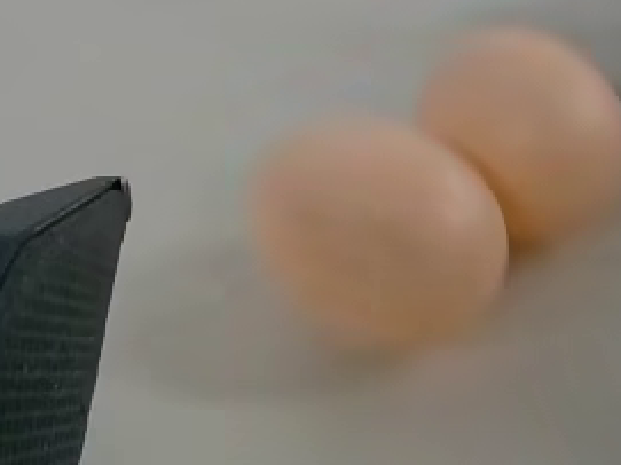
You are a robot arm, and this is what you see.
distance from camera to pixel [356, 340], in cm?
17.2 cm, roughly.
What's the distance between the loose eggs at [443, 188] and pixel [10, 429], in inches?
The distance is about 3.6 in.
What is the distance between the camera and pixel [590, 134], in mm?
It's about 163 mm away.
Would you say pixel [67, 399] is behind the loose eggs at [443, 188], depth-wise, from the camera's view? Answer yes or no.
No.
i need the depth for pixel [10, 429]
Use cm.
7.2 cm, roughly.
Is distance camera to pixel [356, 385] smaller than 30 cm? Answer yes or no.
Yes.
